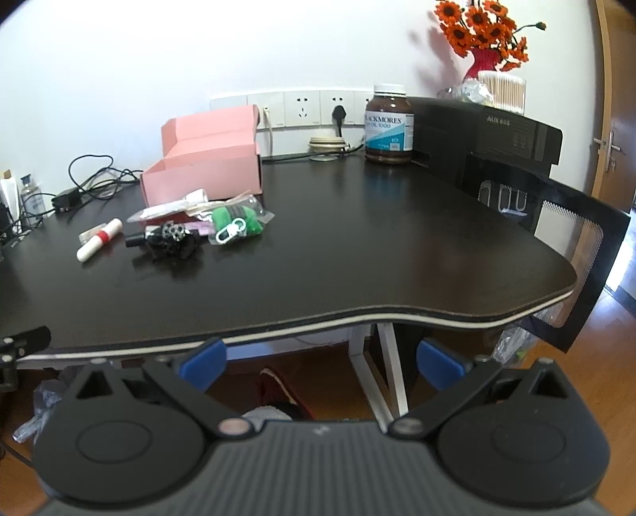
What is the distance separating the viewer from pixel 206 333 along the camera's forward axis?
0.578 ft

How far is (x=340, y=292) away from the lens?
0.209 m

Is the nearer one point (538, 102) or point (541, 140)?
point (541, 140)

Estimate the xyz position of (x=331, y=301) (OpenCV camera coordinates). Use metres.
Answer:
(0.009, 0.021, 0.201)

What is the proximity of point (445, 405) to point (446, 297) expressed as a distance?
151mm

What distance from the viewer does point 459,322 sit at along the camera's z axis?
187 mm

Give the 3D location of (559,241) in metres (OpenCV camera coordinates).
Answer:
(1.217, -0.152, 1.122)

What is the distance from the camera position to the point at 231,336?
0.592ft

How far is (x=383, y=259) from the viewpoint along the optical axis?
247 mm

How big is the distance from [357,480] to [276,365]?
3.485 ft

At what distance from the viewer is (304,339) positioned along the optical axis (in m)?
1.033

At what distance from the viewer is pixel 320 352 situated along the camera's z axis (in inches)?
43.32

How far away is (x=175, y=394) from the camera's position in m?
0.066

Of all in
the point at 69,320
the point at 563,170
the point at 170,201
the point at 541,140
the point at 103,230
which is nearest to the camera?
the point at 69,320

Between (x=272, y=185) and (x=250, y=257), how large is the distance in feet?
0.732

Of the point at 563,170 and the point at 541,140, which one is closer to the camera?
the point at 541,140

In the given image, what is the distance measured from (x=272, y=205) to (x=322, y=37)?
50.7cm

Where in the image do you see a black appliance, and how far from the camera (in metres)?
(489, 131), 0.402 metres
